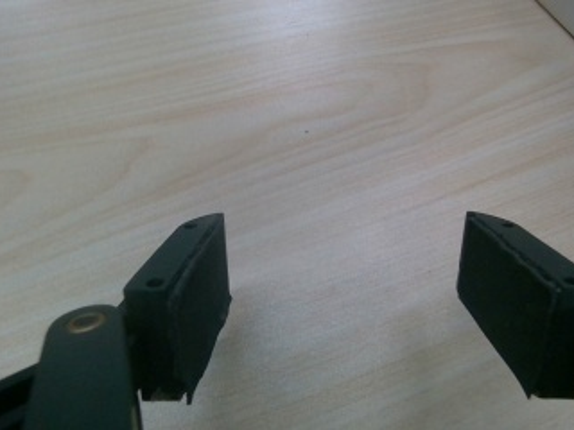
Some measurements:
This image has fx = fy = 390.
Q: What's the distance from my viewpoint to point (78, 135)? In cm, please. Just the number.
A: 15.9
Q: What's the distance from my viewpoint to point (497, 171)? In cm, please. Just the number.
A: 15.3
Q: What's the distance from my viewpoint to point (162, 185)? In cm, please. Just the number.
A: 14.8
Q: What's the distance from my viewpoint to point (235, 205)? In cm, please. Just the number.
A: 14.5
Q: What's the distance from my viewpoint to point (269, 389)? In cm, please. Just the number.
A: 11.7
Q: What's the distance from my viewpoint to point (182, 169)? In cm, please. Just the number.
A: 15.1
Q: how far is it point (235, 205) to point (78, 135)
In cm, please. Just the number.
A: 7.2
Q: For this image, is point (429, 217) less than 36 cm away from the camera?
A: yes
